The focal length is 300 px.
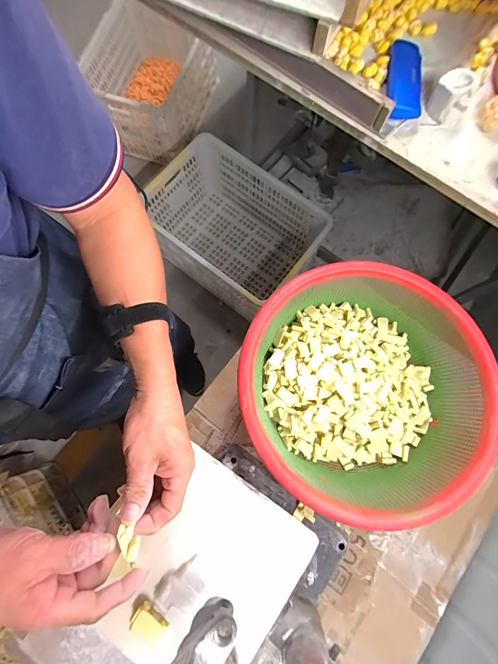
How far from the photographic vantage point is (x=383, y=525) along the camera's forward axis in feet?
1.439

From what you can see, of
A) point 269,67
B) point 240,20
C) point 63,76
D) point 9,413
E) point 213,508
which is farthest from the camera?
point 269,67

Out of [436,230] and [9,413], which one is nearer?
[9,413]

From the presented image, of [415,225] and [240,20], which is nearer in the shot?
[240,20]

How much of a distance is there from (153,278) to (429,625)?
756 millimetres

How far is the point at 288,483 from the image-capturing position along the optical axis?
45.5 centimetres

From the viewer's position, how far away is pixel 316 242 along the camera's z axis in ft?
3.319

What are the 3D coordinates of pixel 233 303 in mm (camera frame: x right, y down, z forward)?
(-61, -114, 1173)

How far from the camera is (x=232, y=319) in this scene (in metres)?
1.240

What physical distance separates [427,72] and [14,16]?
65.9 centimetres

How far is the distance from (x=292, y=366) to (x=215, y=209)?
3.423 ft

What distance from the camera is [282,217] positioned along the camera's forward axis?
1200 mm

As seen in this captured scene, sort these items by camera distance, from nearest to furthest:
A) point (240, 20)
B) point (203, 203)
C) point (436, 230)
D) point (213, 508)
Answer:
point (213, 508)
point (240, 20)
point (436, 230)
point (203, 203)

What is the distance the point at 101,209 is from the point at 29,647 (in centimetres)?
78.8

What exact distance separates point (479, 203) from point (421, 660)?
80.2cm

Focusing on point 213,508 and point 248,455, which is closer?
point 213,508

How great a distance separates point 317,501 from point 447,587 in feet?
1.151

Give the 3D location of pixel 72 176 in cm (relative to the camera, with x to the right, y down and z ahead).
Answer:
(-14.1, -12.4, 23.6)

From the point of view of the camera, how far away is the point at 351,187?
4.827 ft

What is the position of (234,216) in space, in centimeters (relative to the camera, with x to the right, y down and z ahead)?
(-6.5, -53.1, 135.2)

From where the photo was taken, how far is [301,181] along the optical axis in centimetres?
135.1

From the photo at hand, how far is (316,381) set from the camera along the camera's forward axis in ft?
1.803

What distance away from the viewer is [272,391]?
578 mm
